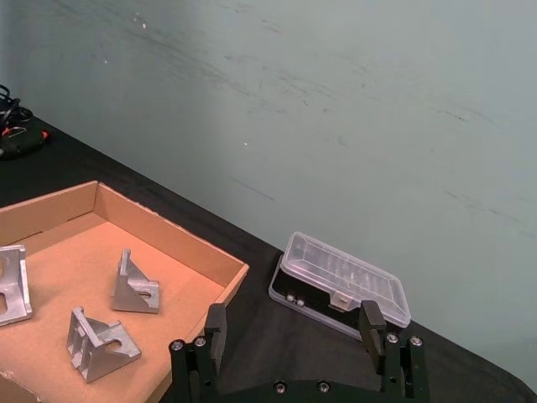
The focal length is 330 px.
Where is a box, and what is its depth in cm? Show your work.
Position in the image: (321, 281)
Edge pixels: (279, 262), (409, 322)
Span in pixels = sqrt((409 - 279)**2 + (322 - 262)**2) = 143 px
Real span ~ 15.8 cm
Depth = focal length * real span / span in pixels = 330 * 15.8 / 143 = 36.5 cm
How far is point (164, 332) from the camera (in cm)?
28.2
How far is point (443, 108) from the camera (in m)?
0.594
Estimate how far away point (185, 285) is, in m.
0.342
